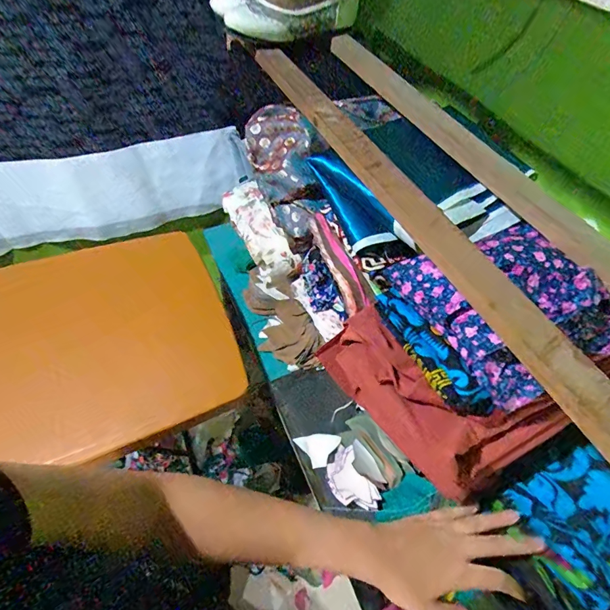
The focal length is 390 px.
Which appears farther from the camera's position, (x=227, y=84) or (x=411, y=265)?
(x=227, y=84)

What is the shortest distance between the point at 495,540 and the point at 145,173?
99.6 cm

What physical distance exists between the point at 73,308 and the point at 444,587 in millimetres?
988

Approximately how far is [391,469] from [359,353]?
33.1 centimetres

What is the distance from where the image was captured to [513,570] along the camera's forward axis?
0.354 m

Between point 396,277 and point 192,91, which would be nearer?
point 396,277

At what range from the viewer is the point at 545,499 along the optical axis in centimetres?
40.9

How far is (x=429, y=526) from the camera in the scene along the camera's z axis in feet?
1.234

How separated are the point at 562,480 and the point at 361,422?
34.5 centimetres

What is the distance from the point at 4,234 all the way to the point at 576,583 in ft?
4.085

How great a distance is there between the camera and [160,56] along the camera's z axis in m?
0.801

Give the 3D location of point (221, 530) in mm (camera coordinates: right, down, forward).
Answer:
(-71, 193, 333)

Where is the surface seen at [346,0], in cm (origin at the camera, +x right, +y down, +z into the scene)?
(7.2, -53.2, 67.9)

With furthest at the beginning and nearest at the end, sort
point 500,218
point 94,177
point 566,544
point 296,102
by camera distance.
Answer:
point 94,177 → point 296,102 → point 500,218 → point 566,544

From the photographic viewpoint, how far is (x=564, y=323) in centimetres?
36.1

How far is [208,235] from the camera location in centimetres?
110.8

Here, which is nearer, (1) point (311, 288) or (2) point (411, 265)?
(2) point (411, 265)

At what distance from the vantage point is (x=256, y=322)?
92.4 cm

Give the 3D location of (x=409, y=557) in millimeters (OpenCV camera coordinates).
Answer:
(97, 234, 361)

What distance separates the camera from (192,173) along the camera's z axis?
3.336 ft

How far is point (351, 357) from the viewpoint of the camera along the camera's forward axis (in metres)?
0.478

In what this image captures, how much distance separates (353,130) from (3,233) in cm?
93.3

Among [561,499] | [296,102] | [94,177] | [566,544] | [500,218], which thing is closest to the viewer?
[566,544]
